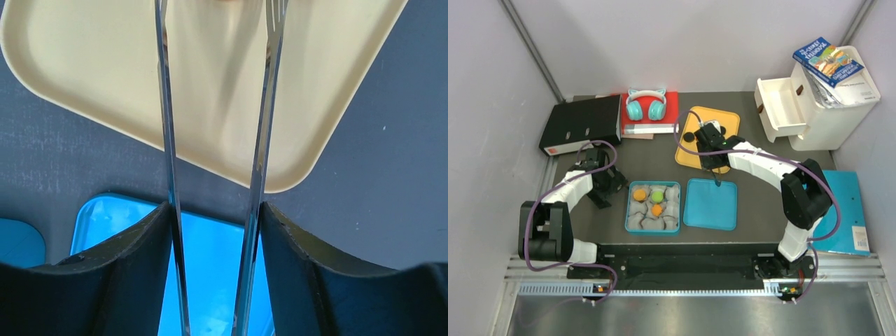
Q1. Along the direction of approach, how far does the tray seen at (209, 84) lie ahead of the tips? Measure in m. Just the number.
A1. 0.088

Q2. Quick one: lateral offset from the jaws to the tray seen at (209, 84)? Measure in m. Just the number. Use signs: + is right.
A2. -0.006

